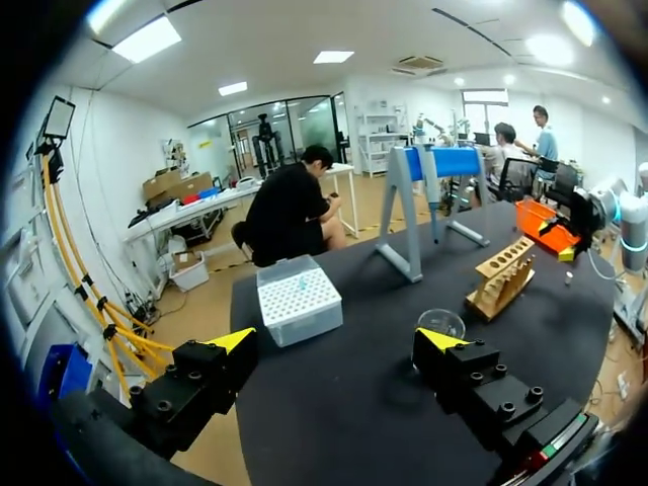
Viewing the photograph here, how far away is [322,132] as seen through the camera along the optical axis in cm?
527.8

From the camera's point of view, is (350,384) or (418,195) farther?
(418,195)

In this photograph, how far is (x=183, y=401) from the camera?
42mm

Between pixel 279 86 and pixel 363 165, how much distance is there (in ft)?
9.65

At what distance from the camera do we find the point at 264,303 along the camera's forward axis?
34.4 cm

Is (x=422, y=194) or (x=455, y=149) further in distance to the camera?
(x=422, y=194)

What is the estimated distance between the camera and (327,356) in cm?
31.6

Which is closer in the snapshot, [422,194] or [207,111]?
[422,194]

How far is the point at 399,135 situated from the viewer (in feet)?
14.19

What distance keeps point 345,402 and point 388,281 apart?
0.27 metres

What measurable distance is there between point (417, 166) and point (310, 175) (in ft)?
3.19

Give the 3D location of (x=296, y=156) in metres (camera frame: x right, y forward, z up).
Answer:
(-1.051, 5.360, 2.637)

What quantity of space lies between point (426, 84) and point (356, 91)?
2074 mm

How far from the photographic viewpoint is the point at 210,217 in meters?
2.90

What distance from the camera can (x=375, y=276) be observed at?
0.47m

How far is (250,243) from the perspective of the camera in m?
1.31

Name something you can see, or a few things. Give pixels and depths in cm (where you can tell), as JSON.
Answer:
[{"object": "orange bin", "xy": [538, 219]}, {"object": "tip box", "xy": [301, 300], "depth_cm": 34.4}]

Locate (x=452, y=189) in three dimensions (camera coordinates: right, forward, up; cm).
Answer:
(137.9, 218.8, 75.0)
